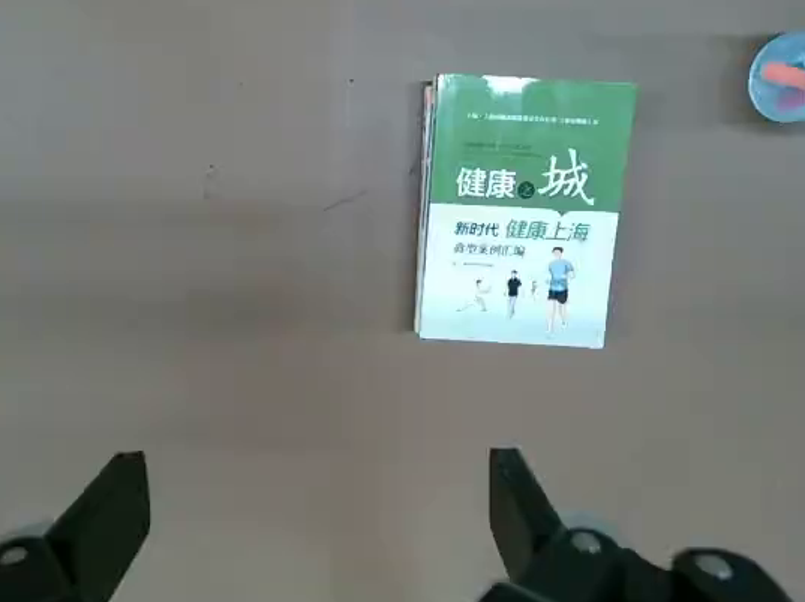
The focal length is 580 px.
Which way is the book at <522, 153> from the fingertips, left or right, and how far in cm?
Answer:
right 15.4
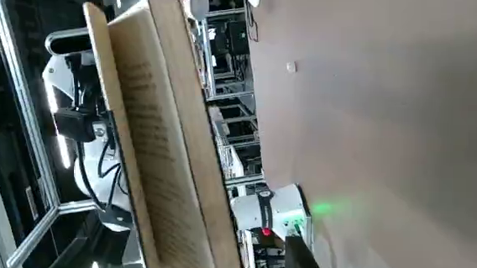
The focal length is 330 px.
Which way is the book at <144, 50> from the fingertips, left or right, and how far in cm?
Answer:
left 2.1
